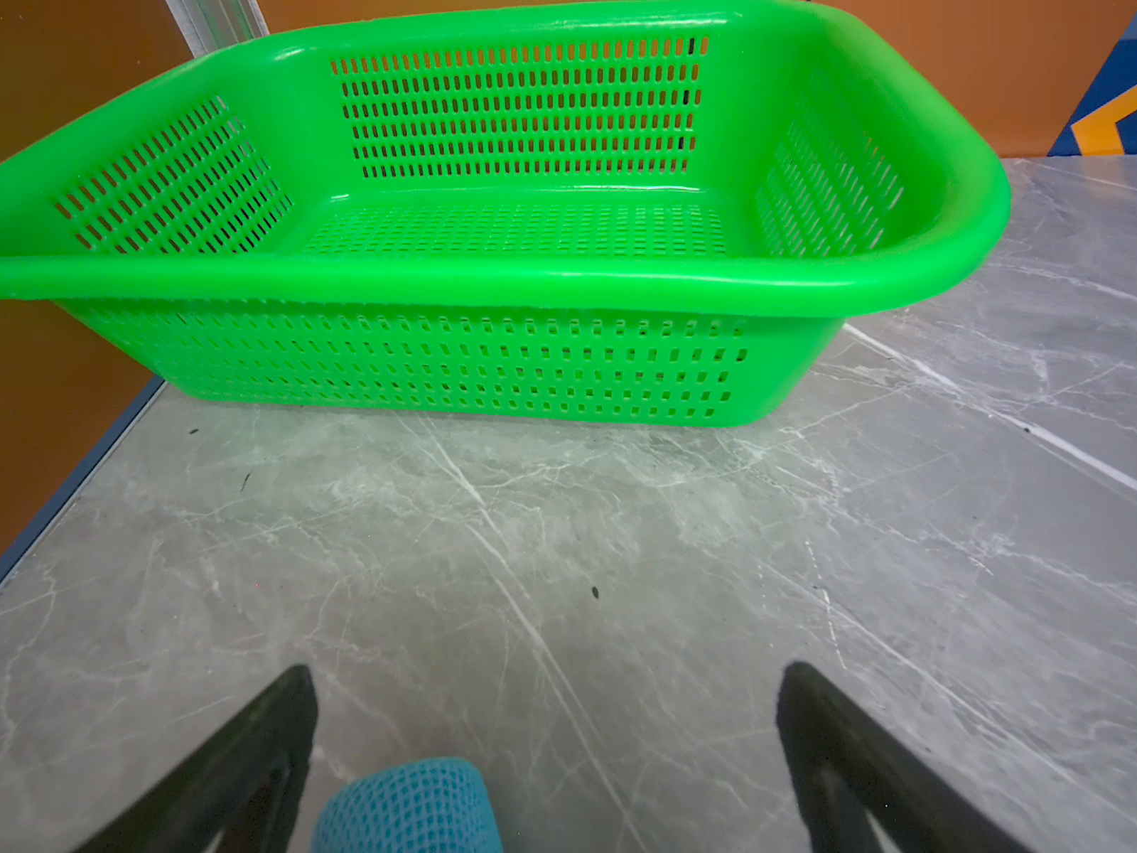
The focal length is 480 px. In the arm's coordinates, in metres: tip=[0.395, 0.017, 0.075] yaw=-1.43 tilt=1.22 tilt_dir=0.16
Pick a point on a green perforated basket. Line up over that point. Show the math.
Green perforated basket: at (583, 211)
Going straight down, the gripper lands at: (565, 753)
Gap right in the image ≈ 0.020 m
Gap up in the image ≈ 0.288 m
Image right, in the arm's axes = (cos(yaw), sin(yaw)) = (cos(-1.43), sin(-1.43)) = (0.140, -0.990)
Image up, in the arm's axes = (-sin(yaw), cos(yaw)) = (0.990, 0.140)
Move = gap right · image right + gap up · image up = 0.020 · (0.140, -0.990) + 0.288 · (0.990, 0.140) = (0.288, 0.021) m
New position = tip + move = (0.395, 0.017) + (0.288, 0.021) = (0.683, 0.038) m
Length of the move = √(0.288² + 0.021²) = 0.289 m
Lined up before the move (within 0.02 m)? 0.289 ≥ 0.02, so no
